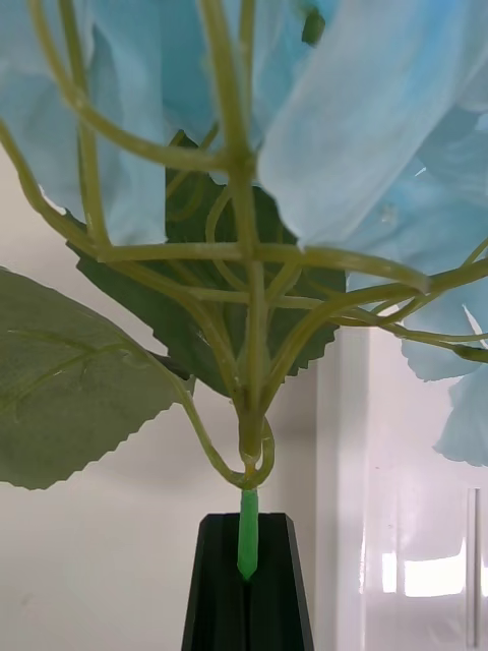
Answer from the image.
I'd like the distance from the camera to pixel <134, 389>. 18.5 cm.
Tell me the distance from the camera to pixel <415, 365>. Around 18.7 cm.
How far does the camera sit from pixel <151, 555>? 19.7 cm or so.
Say the depth of pixel <424, 578>. About 18.5 cm.
